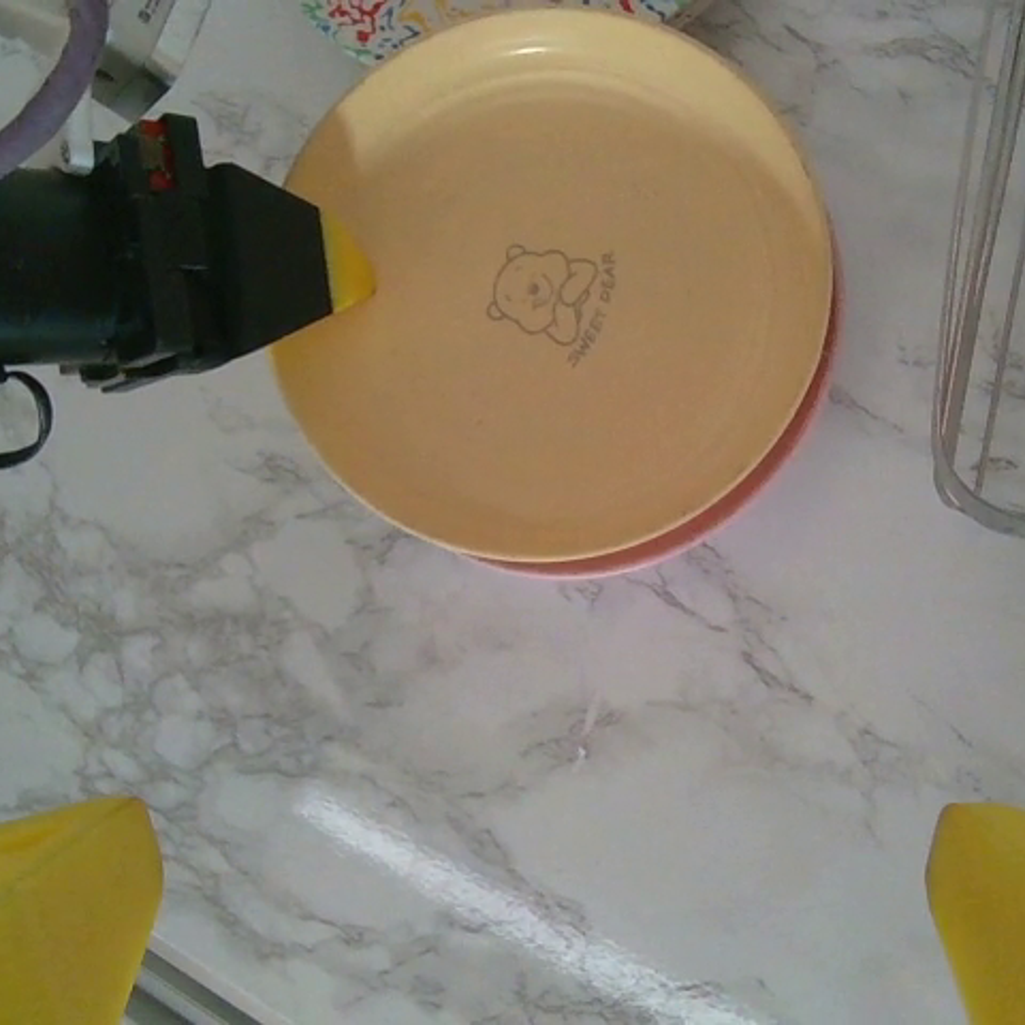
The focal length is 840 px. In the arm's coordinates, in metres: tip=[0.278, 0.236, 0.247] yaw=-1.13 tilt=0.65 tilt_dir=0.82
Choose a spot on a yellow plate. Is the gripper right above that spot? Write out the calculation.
Yellow plate: at (581, 364)
Going straight down, the gripper lands at: (713, 715)
Error right in the picture ≈ -0.040 m
Error up in the picture ≈ 0.126 m
Picture right, in the arm's axes = (cos(yaw), sin(yaw)) = (cos(-1.13), sin(-1.13)) = (0.427, -0.904)
Picture up, in the arm's axes = (-sin(yaw), cos(yaw)) = (0.904, 0.427)
Move = error right × picture right + error up × picture up = -0.040 × (0.427, -0.904) + 0.126 × (0.904, 0.427) = (0.097, 0.090) m
Target = tip + move = (0.278, 0.236) + (0.097, 0.090) = (0.375, 0.326) m
Length of the move = √(0.097² + 0.090²) = 0.132 m
Lined up (within 0.02 m)? 0.132 ≥ 0.02, so no
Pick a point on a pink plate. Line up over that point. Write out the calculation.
Pink plate: at (744, 496)
Going straight down, the gripper lands at: (713, 715)
Error right in the picture ≈ 0.015 m
Error up in the picture ≈ 0.075 m
Picture right, in the arm's axes = (cos(yaw), sin(yaw)) = (cos(-1.13), sin(-1.13)) = (0.427, -0.904)
Picture up, in the arm's axes = (-sin(yaw), cos(yaw)) = (0.904, 0.427)
Move = error right × picture right + error up × picture up = 0.015 × (0.427, -0.904) + 0.075 × (0.904, 0.427) = (0.074, 0.018) m
Target = tip + move = (0.278, 0.236) + (0.074, 0.018) = (0.352, 0.254) m
Length of the move = √(0.074² + 0.018²) = 0.076 m
Lined up before the move (within 0.02 m)? 0.076 ≥ 0.02, so no
